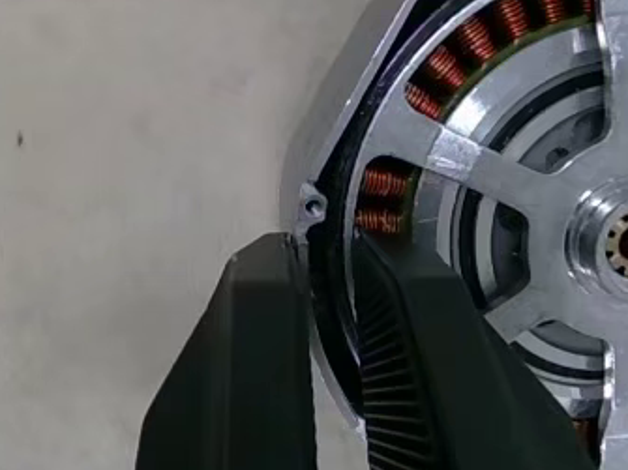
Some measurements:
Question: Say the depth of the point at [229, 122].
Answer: 0.116 metres, roughly.

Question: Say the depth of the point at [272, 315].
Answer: 0.074 metres, roughly.

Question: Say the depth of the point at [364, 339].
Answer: 0.087 metres, roughly.

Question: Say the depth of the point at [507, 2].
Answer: 0.100 metres, roughly.

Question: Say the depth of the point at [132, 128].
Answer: 0.112 metres, roughly.

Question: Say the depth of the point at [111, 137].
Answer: 0.111 metres, roughly.

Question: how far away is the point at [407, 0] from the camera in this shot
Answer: That's 0.100 metres.

